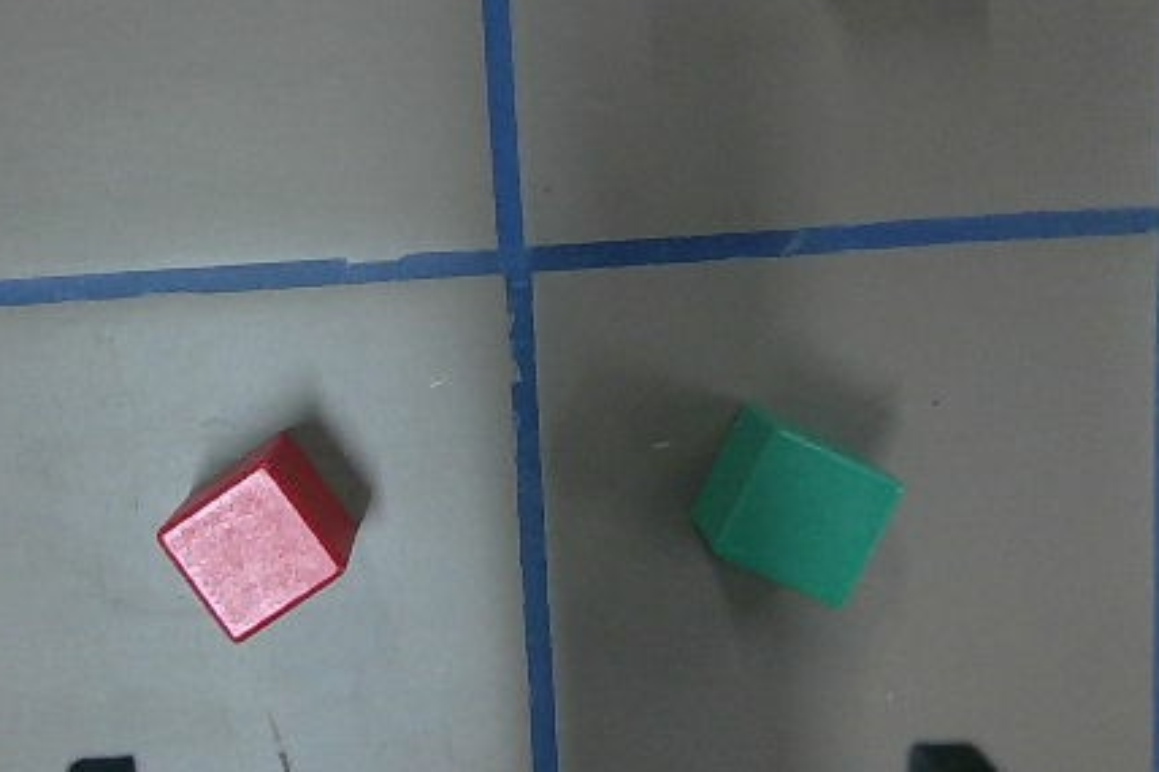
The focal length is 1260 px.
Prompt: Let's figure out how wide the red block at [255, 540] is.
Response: 61mm

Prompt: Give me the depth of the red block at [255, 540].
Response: 432mm

